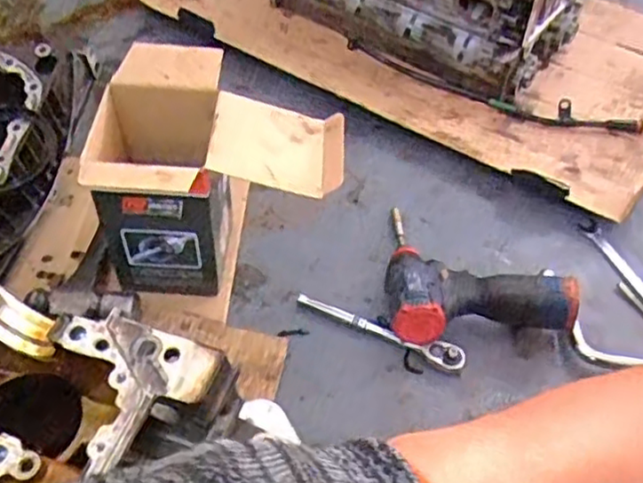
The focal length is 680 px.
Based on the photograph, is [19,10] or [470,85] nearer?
[470,85]

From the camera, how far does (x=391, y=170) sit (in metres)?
0.934

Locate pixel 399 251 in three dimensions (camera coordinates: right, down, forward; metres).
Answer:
(0.091, 0.012, 0.798)

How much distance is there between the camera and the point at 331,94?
97.4 centimetres

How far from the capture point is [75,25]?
1.178 meters

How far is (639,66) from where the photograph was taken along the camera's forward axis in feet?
3.659

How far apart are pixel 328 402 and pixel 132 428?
0.309 metres

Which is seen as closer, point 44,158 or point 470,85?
point 44,158

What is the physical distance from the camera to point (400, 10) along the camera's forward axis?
1.064 m

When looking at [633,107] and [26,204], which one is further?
[633,107]

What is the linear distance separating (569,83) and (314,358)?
686 millimetres

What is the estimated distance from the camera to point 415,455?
268mm

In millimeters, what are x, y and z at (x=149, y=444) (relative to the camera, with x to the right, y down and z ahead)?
(-125, 148, 499)

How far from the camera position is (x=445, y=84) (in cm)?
104.3

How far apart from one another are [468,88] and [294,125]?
423 millimetres

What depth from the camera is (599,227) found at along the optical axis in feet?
2.840

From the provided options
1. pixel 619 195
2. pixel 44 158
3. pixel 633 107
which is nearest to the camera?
pixel 44 158

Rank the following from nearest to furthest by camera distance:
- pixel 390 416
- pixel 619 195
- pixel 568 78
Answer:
pixel 390 416
pixel 619 195
pixel 568 78

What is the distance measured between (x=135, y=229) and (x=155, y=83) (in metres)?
0.153

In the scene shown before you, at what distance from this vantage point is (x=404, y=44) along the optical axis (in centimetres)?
107.8

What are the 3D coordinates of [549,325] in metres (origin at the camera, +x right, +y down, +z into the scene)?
(0.248, 0.091, 0.746)

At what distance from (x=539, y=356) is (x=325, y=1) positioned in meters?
0.684

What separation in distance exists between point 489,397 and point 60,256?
0.519 meters
